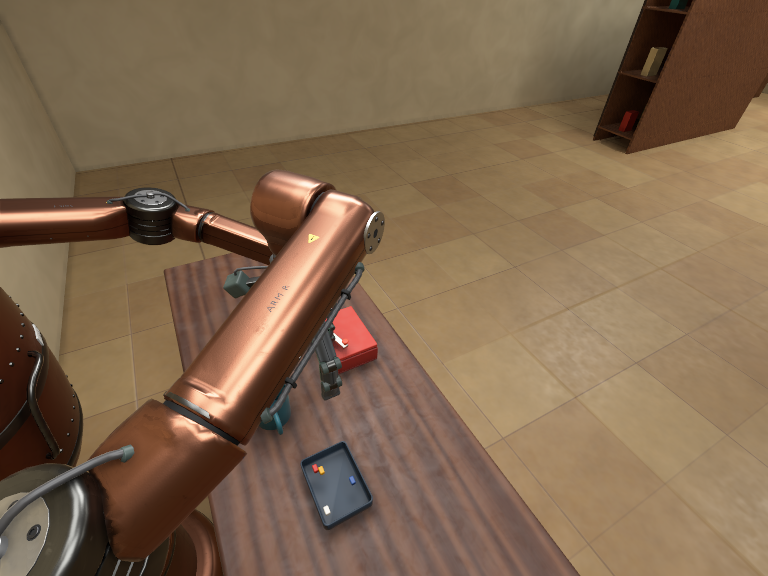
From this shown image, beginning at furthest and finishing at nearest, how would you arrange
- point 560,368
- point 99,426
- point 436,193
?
point 436,193, point 560,368, point 99,426

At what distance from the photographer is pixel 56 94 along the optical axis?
135.02 inches

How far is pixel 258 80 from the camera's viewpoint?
411.7cm

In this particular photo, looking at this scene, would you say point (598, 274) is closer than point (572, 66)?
Yes

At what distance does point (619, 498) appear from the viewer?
1688 mm

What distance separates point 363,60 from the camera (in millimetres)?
4511

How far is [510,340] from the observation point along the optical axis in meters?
2.359

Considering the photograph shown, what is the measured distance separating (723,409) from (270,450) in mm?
2333

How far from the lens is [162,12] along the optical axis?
3447 millimetres

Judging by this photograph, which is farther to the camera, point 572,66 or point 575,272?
point 572,66

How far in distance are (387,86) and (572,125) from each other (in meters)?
2.656

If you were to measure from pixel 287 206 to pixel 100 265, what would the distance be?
3.006 meters

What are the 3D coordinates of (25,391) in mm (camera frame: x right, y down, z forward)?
(-552, 159, 608)

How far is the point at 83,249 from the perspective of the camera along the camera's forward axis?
2.885 meters

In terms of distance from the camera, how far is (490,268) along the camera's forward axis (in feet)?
9.498

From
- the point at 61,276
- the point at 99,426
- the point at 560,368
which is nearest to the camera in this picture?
the point at 99,426

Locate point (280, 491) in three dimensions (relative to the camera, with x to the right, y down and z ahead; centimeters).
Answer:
(-22.3, 43.8, 84.9)

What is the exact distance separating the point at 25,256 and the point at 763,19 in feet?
23.670

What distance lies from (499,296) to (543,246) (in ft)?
2.593

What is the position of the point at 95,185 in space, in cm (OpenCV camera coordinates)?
(-265.7, -94.4, 363.3)

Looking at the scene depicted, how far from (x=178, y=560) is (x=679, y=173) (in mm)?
5412

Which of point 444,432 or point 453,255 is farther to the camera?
point 453,255

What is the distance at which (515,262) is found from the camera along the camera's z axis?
2964 millimetres
